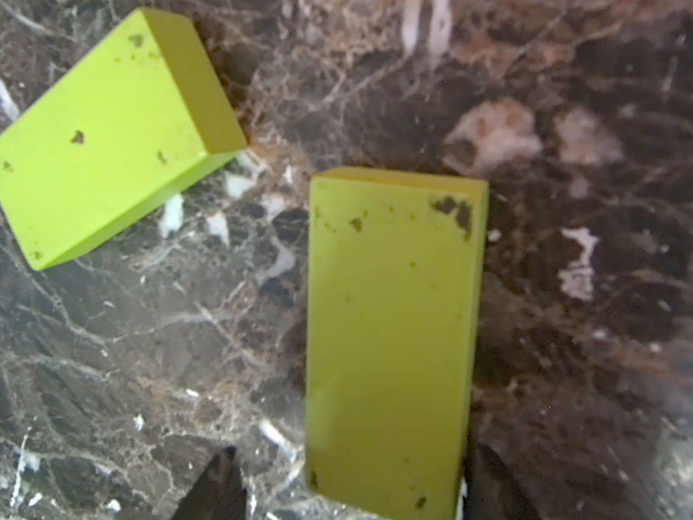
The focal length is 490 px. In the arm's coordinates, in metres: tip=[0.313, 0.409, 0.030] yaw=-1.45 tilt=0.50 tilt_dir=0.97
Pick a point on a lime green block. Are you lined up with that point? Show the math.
Lime green block: pixel (391, 347)
Where the gripper would land: (351, 469)
Error right in the image ≈ 0.008 m
Error up in the image ≈ 0.026 m
Image right, in the arm's axes = (cos(yaw), sin(yaw)) = (cos(-1.45), sin(-1.45)) = (0.121, -0.993)
Image up, in the arm's axes = (-sin(yaw), cos(yaw)) = (0.993, 0.121)
Move = error right × image right + error up × image up = 0.008 × (0.121, -0.993) + 0.026 × (0.993, 0.121) = (0.027, -0.005) m
New position = tip + move = (0.313, 0.409) + (0.027, -0.005) = (0.340, 0.404) m
Length of the move = √(0.027² + (-0.005)²) = 0.027 m
Lined up (within 0.02 m)? 0.027 ≥ 0.02, so no
